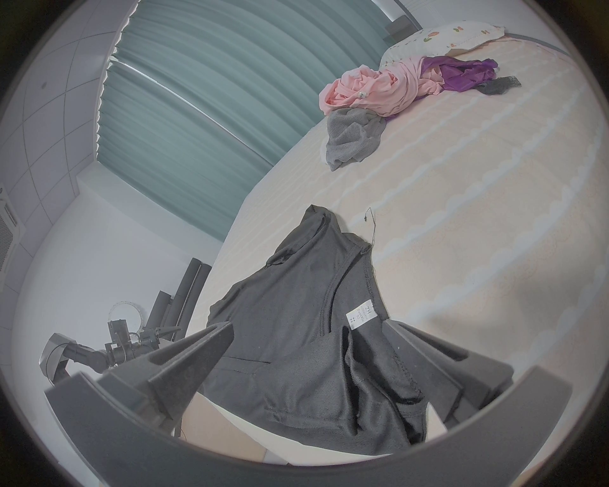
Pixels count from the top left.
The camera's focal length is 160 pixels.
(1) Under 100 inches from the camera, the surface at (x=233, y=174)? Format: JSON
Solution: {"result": true}
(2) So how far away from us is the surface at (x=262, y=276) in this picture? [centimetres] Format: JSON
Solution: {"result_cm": 35.5}
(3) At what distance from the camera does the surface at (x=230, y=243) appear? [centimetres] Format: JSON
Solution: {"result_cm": 90.6}
